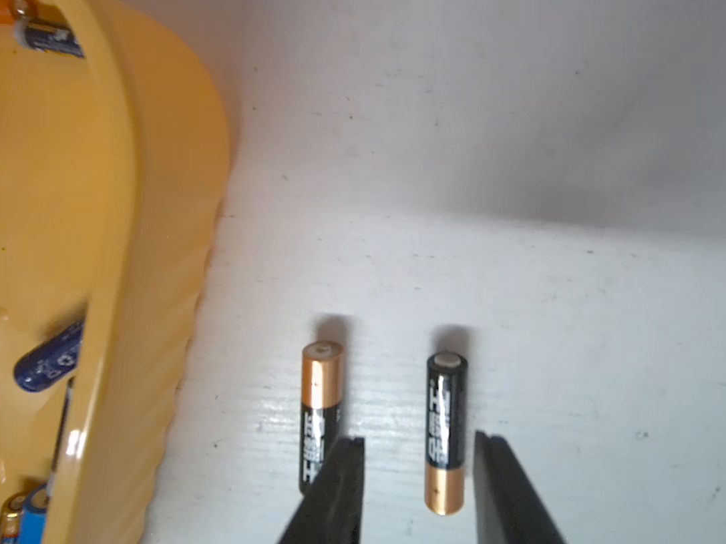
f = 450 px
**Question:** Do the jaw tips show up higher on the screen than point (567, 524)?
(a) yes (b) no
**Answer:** (a)

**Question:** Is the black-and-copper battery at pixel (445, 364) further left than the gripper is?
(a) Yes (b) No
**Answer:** (b)

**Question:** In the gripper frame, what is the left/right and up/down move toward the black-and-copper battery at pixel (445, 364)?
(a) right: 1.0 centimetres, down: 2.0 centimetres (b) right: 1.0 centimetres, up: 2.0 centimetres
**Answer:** (a)

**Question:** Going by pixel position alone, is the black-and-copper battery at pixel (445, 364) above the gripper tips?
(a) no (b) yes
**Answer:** (b)

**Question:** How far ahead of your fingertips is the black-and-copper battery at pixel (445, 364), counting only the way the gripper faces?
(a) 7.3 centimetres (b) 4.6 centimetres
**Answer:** (b)

